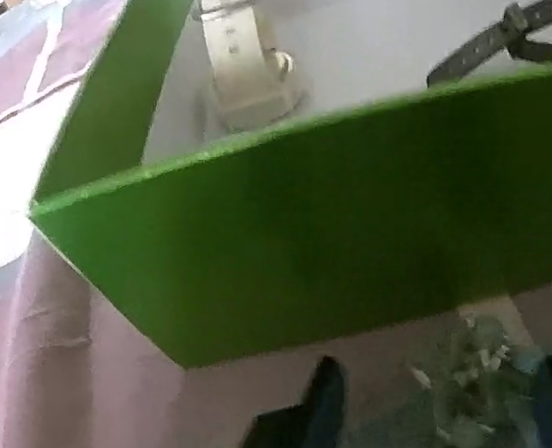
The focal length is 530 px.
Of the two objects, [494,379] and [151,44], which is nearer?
[494,379]

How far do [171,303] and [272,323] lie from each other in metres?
0.028

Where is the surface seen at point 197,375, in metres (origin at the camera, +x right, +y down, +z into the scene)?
(-0.025, 0.044, 0.154)

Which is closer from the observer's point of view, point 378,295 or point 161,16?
point 378,295

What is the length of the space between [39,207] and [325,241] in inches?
2.51

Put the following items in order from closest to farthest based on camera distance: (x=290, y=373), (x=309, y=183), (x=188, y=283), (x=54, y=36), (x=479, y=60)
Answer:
(x=309, y=183) < (x=188, y=283) < (x=290, y=373) < (x=479, y=60) < (x=54, y=36)

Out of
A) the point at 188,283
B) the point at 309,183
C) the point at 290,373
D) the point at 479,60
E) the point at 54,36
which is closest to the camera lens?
the point at 309,183

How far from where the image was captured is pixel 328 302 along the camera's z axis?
13.2cm

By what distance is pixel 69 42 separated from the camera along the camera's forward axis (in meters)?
0.392

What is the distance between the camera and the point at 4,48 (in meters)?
0.465

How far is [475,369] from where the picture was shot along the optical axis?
0.121 metres

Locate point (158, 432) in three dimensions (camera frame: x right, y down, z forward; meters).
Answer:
(-0.038, 0.060, 0.147)

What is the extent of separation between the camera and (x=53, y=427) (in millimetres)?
153

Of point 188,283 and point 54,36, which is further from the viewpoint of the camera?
point 54,36

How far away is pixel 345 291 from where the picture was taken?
0.422 feet

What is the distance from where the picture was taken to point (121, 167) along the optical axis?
0.498 feet

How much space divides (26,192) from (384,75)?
194mm

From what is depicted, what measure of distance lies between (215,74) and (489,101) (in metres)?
0.119

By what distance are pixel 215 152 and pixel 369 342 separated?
7.5 cm

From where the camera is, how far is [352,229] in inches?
4.37

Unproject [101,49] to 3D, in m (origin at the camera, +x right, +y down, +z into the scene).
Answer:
(-0.057, -0.053, 0.153)

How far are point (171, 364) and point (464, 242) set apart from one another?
97 millimetres

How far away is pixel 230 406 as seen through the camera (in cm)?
14.5
